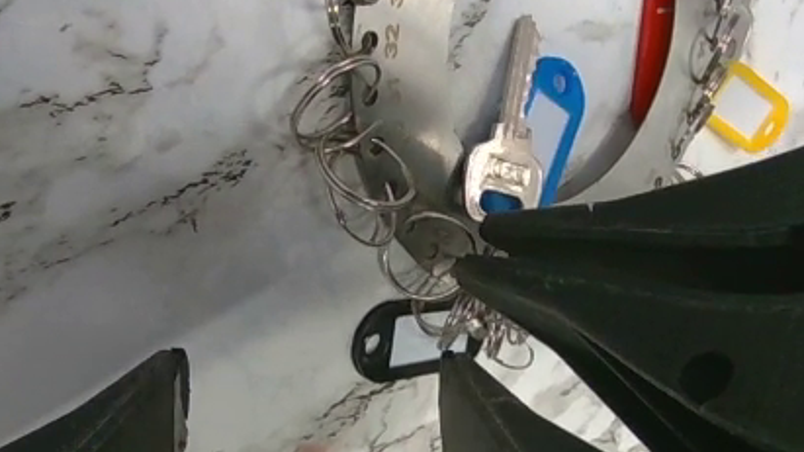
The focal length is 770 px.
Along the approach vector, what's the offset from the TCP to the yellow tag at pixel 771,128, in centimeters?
14.7
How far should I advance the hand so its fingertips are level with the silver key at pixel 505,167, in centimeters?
6.4
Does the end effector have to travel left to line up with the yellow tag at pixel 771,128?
No.
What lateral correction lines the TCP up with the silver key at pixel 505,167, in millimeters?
right 47
